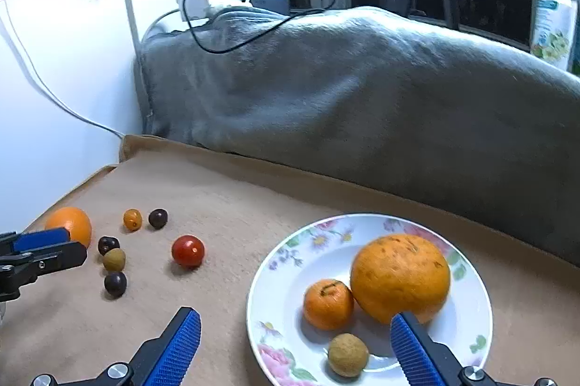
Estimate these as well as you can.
Of the grey blanket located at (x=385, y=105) and the small brown fruit, the one sitting further away is the grey blanket.
When the plate and the mandarin are compared by camera distance, the farther is the plate.
The Euclidean distance from the plate located at (x=277, y=278) to the mandarin located at (x=329, y=304) measures 2 inches.
